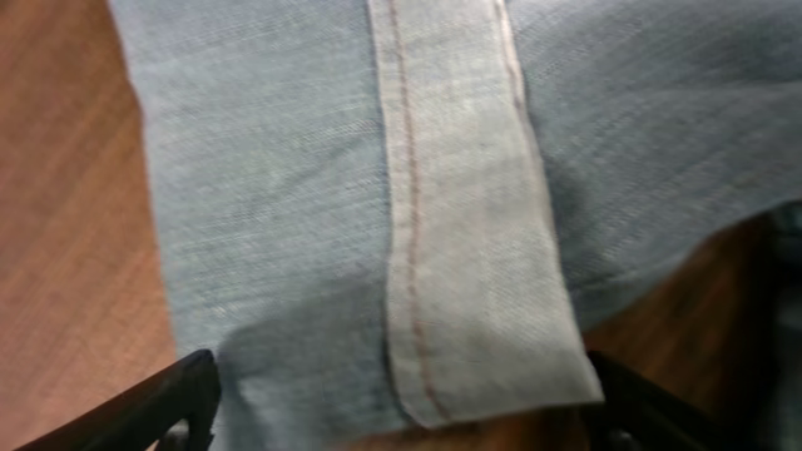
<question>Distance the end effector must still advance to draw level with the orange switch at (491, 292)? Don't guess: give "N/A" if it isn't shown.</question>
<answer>N/A</answer>
<question>To get my fingers lined up with the stitched hem at (464, 226), which way and how far do I move sideways? Don't guess: give "N/A" if it isn't shown.</question>
<answer>Right by 1.6 centimeters</answer>
